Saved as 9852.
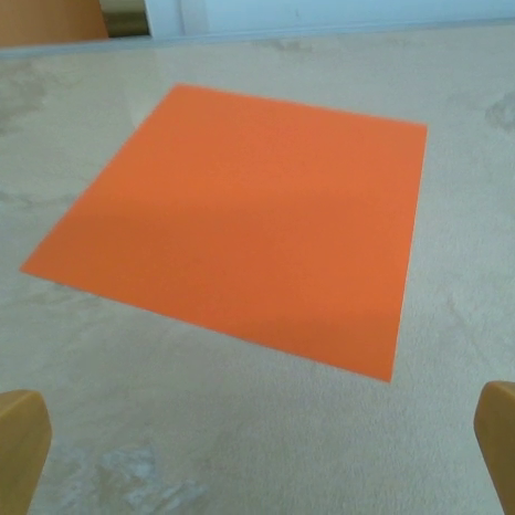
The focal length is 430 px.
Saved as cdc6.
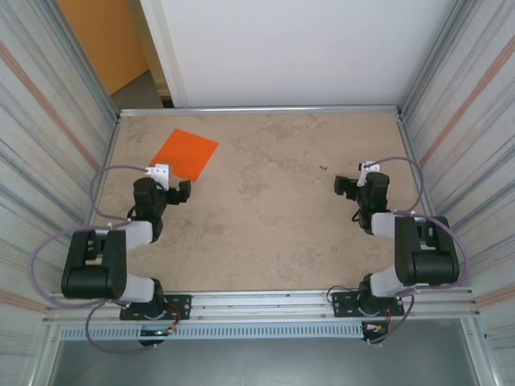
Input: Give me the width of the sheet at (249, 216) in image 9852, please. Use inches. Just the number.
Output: 7.7
